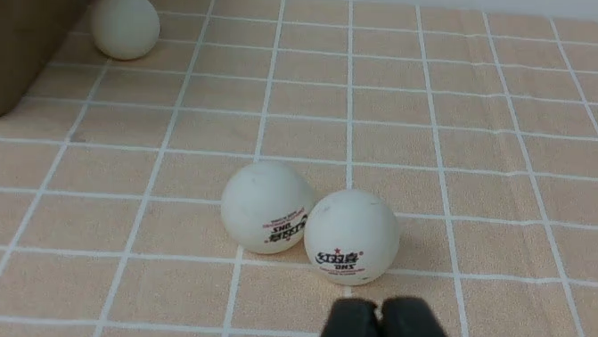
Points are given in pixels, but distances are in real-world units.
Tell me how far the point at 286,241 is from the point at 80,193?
108 mm

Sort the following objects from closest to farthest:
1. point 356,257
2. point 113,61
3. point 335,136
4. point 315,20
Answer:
point 356,257 < point 335,136 < point 113,61 < point 315,20

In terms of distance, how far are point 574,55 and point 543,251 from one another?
0.208 meters

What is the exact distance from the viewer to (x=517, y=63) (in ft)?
1.679

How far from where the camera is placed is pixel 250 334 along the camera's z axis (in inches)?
12.56

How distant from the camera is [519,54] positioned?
521 mm

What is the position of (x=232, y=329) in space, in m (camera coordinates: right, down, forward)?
(-0.026, 0.063, 0.321)

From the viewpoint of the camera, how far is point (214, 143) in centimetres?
42.3

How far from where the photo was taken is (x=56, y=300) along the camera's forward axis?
33.1cm

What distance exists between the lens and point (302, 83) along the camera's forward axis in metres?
0.478

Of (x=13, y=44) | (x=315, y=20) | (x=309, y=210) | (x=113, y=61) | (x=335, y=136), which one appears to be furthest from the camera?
(x=315, y=20)

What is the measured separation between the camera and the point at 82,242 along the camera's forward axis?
0.359m

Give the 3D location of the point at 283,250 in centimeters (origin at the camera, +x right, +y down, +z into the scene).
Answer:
(-0.7, 3.6, 35.8)

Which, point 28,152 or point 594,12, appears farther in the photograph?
point 594,12

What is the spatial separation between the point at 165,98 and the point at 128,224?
0.108 metres

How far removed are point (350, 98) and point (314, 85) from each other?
2.5 cm

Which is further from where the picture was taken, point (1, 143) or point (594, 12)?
point (594, 12)

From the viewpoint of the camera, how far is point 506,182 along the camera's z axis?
407mm

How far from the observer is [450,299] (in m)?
0.339

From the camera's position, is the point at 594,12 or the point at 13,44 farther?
the point at 594,12

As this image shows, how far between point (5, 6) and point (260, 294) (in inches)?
6.92

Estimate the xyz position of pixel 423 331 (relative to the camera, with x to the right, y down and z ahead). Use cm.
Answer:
(1.6, 2.1, 10.2)

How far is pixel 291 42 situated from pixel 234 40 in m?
0.036
